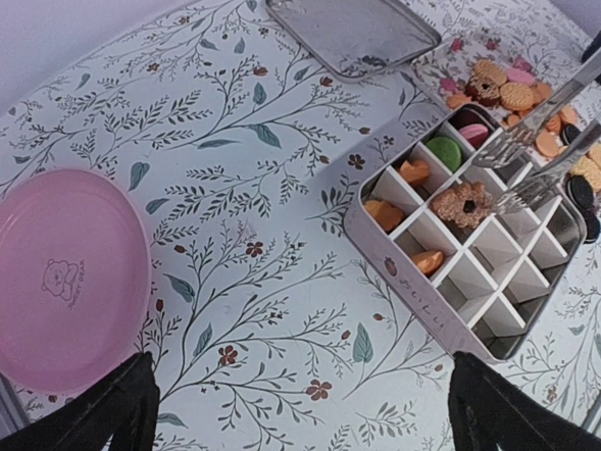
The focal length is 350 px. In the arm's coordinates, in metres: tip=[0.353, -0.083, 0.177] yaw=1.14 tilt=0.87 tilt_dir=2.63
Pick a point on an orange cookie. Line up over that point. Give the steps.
Orange cookie: pixel (516, 98)
Where the gripper would land: (282, 359)
Gap right in the picture: about 0.286 m
Gap up in the picture: about 0.280 m
Picture right, in the arm's axes = (cos(yaw), sin(yaw)) = (cos(1.14), sin(1.14)) = (0.418, 0.909)
Picture up, in the arm's axes = (-sin(yaw), cos(yaw)) = (-0.909, 0.418)
Move = gap right * picture right + gap up * picture up = 0.286 * (0.418, 0.909) + 0.280 * (-0.909, 0.418) = (-0.135, 0.377) m
New position = tip + move = (0.353, -0.083) + (-0.135, 0.377) = (0.218, 0.294) m
Length of the move = sqrt((-0.135)^2 + 0.377^2) = 0.400 m
Lined up before moving (within 0.02 m)? 0.400 >= 0.02, so no
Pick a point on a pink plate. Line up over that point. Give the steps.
Pink plate: pixel (65, 261)
Where the gripper would land: (282, 359)
Gap right in the picture: about -0.196 m
Gap up in the picture: about 0.065 m
Picture right, in the arm's axes = (cos(yaw), sin(yaw)) = (cos(1.14), sin(1.14)) = (0.418, 0.909)
Picture up, in the arm's axes = (-sin(yaw), cos(yaw)) = (-0.909, 0.418)
Move = gap right * picture right + gap up * picture up = -0.196 * (0.418, 0.909) + 0.065 * (-0.909, 0.418) = (-0.141, -0.151) m
New position = tip + move = (0.353, -0.083) + (-0.141, -0.151) = (0.212, -0.234) m
Length of the move = sqrt((-0.141)^2 + (-0.151)^2) = 0.207 m
Lined up before moving (within 0.02 m)? 0.207 >= 0.02, so no
